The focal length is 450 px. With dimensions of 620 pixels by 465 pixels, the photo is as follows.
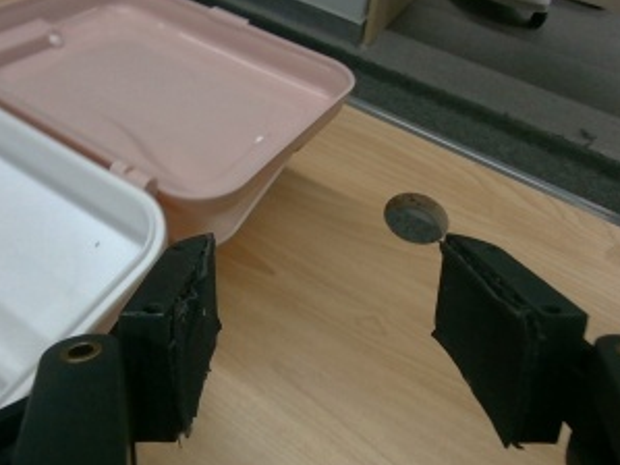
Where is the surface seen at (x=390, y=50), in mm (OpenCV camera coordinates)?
(270, -611, 1535)

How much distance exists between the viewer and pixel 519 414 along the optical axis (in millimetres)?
73

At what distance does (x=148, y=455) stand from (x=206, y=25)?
277 millimetres

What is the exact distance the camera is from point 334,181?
1.195 ft

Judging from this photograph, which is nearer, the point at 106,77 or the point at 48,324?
the point at 48,324

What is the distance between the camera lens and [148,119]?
261 mm

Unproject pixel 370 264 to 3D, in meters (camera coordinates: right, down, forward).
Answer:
(0.042, 0.023, 0.322)

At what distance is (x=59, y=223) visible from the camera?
195 mm

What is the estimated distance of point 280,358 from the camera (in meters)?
0.276

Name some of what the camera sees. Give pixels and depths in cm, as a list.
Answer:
- small grey disc (415, 216): 35.2 cm

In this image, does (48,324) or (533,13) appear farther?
(533,13)

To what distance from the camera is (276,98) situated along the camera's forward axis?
0.950 ft

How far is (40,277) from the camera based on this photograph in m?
0.181

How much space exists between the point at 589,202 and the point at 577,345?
132.4cm

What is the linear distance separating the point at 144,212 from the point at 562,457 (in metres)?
0.260

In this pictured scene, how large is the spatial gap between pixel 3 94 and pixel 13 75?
0.039 m

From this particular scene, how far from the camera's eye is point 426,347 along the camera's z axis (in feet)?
0.947

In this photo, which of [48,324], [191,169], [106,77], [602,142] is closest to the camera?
[48,324]
